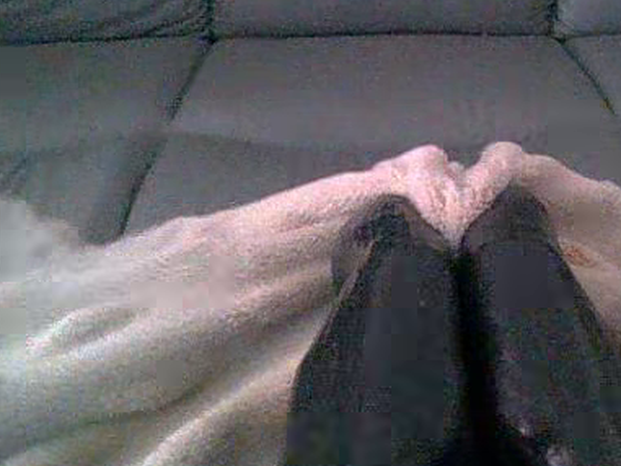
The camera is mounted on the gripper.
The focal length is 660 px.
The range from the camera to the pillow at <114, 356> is 11.1 cm.
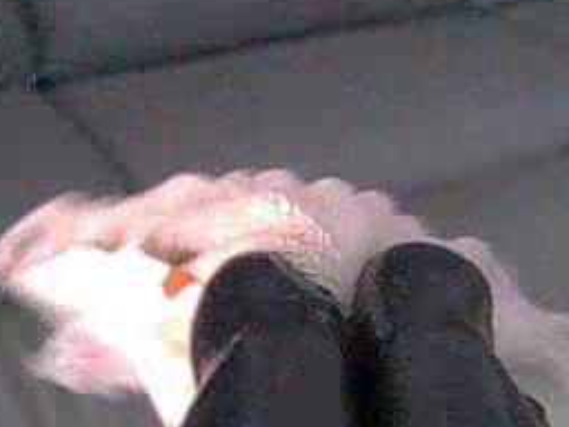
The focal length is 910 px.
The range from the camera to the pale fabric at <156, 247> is 13.1 cm.
